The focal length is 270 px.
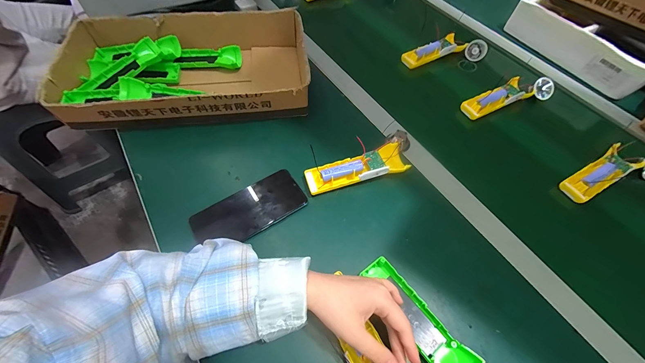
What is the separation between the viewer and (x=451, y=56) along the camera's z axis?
666 mm

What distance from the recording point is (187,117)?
47.1cm

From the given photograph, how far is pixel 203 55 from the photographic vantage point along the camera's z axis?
22.39 inches

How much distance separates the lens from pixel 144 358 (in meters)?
0.25

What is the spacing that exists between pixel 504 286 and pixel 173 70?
2.224ft

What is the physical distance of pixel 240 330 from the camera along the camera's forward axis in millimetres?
272

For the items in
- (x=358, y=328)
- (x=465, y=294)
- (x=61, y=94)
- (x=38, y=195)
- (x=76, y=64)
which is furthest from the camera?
(x=38, y=195)

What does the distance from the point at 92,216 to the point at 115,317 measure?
1.20 m

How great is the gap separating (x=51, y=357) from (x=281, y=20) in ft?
1.95

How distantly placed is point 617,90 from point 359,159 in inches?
24.25

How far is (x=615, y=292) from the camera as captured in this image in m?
0.44

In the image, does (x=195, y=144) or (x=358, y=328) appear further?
(x=195, y=144)

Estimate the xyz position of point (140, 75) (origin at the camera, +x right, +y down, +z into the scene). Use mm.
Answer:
(-345, -202, 516)

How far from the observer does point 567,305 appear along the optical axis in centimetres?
34.3

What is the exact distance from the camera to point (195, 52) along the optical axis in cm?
56.8

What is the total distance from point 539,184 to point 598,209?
8.2 centimetres

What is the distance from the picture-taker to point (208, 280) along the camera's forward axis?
0.928 feet

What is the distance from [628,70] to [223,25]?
2.772ft

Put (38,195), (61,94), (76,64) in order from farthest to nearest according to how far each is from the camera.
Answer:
(38,195) > (76,64) > (61,94)

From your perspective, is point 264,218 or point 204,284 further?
point 264,218

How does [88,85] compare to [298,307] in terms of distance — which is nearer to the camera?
[298,307]

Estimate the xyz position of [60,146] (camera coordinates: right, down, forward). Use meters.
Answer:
(-1.211, -0.160, 1.259)

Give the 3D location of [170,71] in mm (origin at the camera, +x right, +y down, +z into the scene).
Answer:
(-309, -223, 554)
